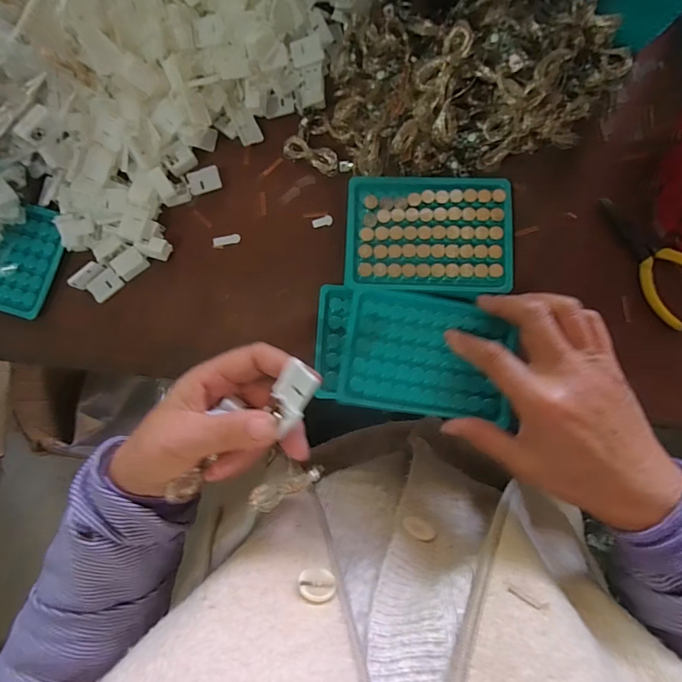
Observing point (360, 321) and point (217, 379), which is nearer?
point (217, 379)

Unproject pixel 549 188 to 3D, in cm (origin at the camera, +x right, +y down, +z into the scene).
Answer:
(18.4, -13.5, 35.4)

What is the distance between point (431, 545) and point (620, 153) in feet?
1.201

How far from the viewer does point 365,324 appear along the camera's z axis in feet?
1.044

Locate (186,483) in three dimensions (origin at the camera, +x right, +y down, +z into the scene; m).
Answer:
(-0.100, 0.092, 0.259)

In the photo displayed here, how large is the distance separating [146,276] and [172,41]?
195mm

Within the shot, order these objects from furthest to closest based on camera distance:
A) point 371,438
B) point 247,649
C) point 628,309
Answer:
point 371,438 → point 628,309 → point 247,649

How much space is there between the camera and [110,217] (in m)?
0.341

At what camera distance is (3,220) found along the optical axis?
1.103 feet

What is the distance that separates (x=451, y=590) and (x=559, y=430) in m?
0.114

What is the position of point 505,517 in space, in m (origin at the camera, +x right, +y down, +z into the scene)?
(0.118, 0.127, 0.288)

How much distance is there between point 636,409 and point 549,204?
0.191 metres

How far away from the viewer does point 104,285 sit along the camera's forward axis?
1.132 ft

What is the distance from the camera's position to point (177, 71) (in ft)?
1.044

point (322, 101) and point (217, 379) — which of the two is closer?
point (217, 379)

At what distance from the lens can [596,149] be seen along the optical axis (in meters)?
0.354

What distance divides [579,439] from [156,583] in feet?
0.992

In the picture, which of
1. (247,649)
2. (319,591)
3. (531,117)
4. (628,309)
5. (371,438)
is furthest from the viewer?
(371,438)

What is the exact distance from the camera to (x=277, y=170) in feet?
1.179

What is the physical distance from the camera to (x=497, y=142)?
0.328m

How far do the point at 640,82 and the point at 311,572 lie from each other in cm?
48.6

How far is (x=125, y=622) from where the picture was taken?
0.911ft

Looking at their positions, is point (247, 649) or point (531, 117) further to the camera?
point (531, 117)
